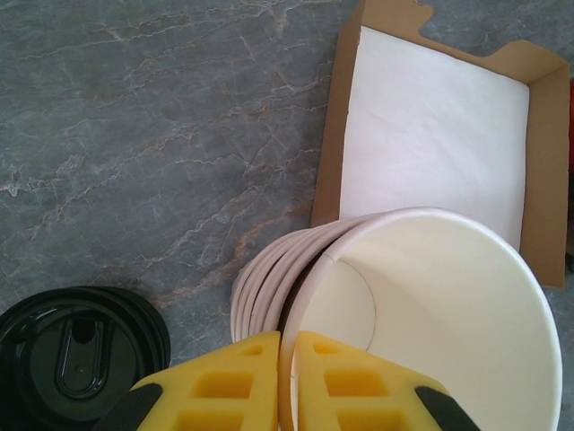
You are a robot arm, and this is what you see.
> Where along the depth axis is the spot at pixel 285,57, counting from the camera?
12.1 inches
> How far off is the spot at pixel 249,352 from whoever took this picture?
3.1 inches
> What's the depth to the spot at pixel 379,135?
11.8 inches
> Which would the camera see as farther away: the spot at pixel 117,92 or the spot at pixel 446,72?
the spot at pixel 446,72
